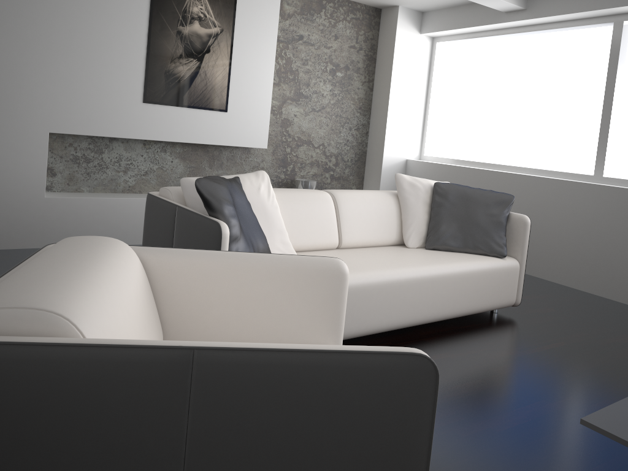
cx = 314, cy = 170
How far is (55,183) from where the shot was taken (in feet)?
14.2

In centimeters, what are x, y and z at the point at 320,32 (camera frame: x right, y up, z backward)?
(7, 143, -558)

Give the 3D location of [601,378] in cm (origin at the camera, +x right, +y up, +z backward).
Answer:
(140, -101, -263)

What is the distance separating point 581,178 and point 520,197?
0.53 meters

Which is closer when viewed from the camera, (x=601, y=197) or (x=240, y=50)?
(x=601, y=197)

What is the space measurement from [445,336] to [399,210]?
0.92 meters

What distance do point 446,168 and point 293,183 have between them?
62.8 inches

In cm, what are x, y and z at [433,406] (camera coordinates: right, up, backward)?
(23, -45, -103)

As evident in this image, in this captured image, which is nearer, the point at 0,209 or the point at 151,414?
the point at 151,414

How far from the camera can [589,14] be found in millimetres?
4505

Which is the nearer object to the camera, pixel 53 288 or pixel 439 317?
pixel 53 288

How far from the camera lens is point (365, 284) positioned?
105 inches

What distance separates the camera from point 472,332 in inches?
123

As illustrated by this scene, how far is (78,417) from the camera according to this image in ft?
2.99

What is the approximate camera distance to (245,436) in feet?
3.16

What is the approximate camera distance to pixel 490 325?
3265mm

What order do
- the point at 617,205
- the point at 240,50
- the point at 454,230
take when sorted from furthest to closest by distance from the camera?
the point at 240,50, the point at 617,205, the point at 454,230

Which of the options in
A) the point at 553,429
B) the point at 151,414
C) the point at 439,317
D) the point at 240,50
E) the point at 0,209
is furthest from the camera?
the point at 240,50

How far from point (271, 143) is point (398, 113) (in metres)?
1.50

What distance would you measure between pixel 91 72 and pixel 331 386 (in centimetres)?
376

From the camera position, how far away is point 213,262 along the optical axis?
1637 mm

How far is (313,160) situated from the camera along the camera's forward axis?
5.70 m

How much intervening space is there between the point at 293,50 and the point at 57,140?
236 centimetres
